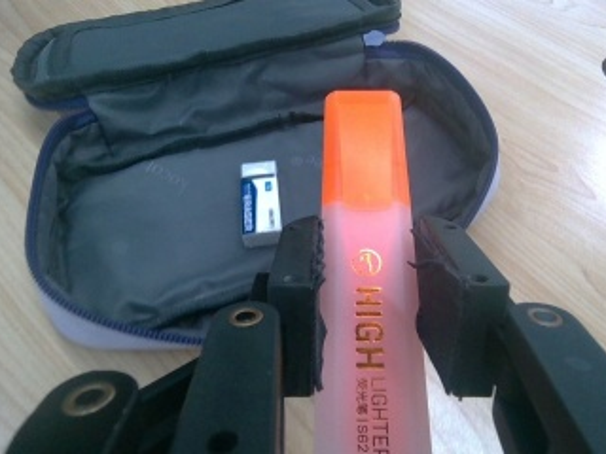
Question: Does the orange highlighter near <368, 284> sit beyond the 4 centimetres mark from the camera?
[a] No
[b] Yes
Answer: [b]

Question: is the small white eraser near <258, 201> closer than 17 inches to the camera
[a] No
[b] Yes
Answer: [b]

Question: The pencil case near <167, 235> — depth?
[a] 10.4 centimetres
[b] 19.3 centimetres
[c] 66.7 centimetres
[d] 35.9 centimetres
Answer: [b]

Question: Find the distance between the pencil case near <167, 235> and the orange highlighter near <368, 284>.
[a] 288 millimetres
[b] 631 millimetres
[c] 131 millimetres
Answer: [c]

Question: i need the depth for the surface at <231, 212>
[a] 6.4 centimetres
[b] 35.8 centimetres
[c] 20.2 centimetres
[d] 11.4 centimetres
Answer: [c]

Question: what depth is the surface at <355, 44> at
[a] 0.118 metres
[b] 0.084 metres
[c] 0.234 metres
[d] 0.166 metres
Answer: [c]

